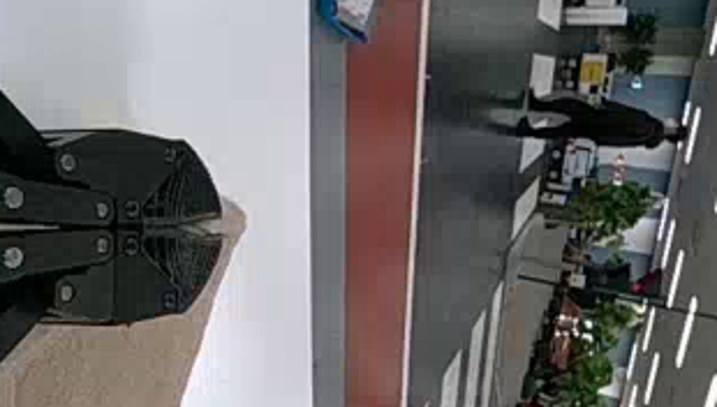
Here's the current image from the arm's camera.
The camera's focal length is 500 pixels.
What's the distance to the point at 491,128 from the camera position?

475.6 centimeters

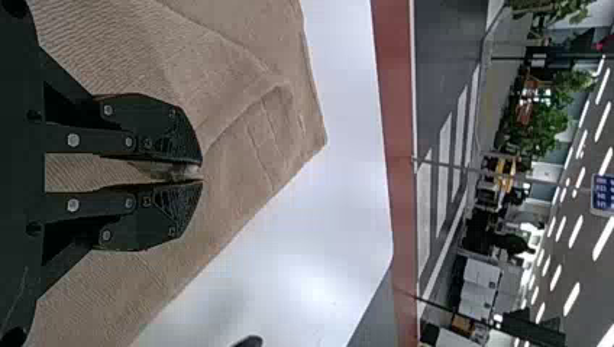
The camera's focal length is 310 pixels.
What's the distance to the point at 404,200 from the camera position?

367.5 centimeters

